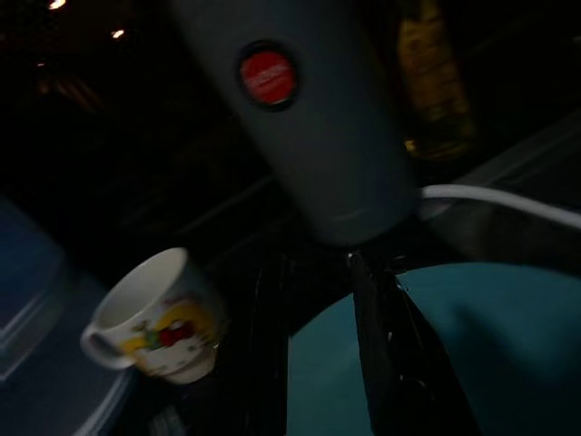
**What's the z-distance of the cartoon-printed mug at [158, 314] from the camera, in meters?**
0.259 meters.

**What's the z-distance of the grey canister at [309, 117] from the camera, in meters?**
0.262 meters.

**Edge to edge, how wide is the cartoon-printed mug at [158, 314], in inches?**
Looks like 4.5 inches.

